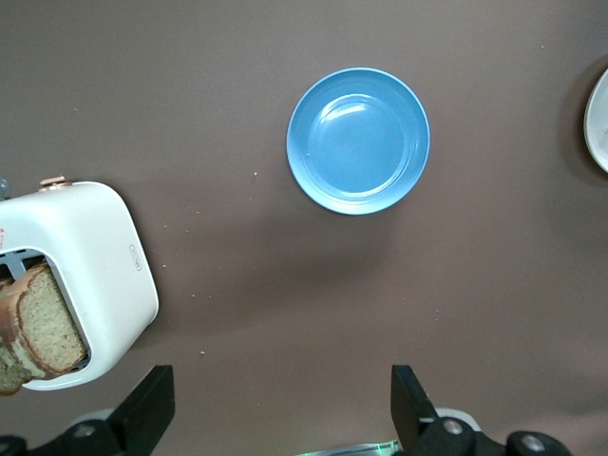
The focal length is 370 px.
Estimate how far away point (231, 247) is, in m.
0.560
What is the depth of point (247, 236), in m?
0.557
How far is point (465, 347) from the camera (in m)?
0.623
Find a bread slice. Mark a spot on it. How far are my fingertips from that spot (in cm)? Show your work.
Where the fingertips would meet: at (284, 371), depth ≈ 16.4 cm
Bread slice: at (39, 332), depth ≈ 35.8 cm
Ahead = object depth − fingertip depth = 35.8 − 16.4 = 19.4 cm
Right of the fingertips ≈ -25.3 cm
Down from the fingertips ≈ 3.6 cm
Total distance = √(ahead² + right² + down²) = √(19.4² + (-25.3)² + 3.6²) = 32.1 cm
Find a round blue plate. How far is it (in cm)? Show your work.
Position in the image: (357, 132)
Edge pixels: (358, 68), (358, 214)
Apparent size = 214 − 68 = 146 px
Physical size ≈ 19.6 cm
Distance from the camera = focal length × physical size / apparent size = 370 × 19.6 / 146 = 49.7 cm
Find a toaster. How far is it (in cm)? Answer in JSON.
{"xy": [77, 225], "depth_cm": 40.7}
